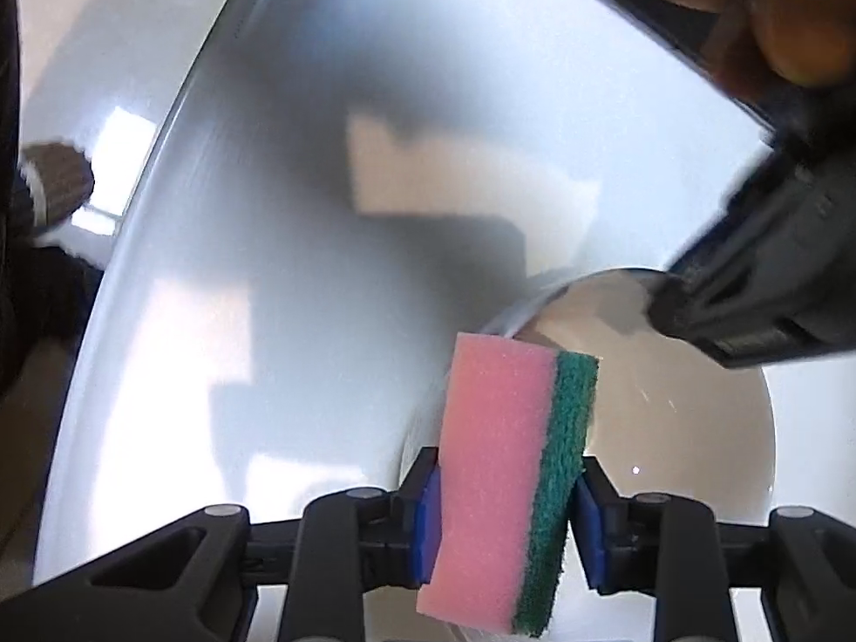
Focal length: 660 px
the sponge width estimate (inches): 1.0
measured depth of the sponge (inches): 4.8
